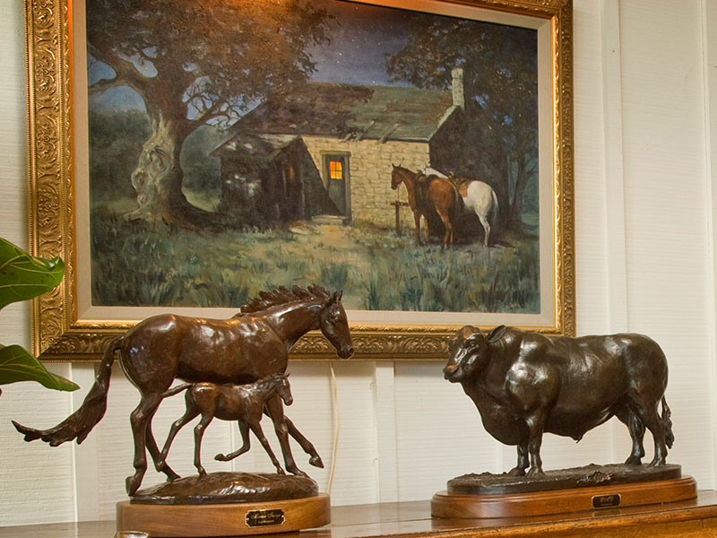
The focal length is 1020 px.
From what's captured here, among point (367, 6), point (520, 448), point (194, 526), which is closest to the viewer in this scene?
point (194, 526)

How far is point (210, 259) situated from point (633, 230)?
145 centimetres

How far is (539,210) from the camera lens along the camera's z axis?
3.20 meters

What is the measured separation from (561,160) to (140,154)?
1.34 metres

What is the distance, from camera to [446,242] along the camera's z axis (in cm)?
304

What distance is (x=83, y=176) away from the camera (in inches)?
102

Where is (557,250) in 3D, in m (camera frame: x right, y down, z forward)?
(0.62, -0.06, 3.20)

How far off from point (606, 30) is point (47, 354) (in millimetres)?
2063

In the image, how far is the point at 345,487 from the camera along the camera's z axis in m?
2.88

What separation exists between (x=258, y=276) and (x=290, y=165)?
33cm

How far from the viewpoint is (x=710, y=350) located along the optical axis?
3.47 metres

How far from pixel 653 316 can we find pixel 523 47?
98 centimetres

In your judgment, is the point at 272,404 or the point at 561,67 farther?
the point at 561,67

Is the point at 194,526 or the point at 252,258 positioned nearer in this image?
the point at 194,526

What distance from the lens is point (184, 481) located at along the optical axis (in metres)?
2.07

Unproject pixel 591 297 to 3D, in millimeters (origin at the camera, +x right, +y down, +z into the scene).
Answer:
(749, 91, 3281)

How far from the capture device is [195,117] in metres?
2.75

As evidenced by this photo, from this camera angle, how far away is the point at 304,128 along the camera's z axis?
2883 mm

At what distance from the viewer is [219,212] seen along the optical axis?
275cm

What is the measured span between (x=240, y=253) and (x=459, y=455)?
0.91 metres

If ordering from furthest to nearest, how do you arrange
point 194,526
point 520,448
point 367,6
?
point 367,6 > point 520,448 > point 194,526

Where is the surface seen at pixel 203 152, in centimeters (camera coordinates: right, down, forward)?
(-42, -31, 275)

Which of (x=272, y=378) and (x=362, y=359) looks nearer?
(x=272, y=378)
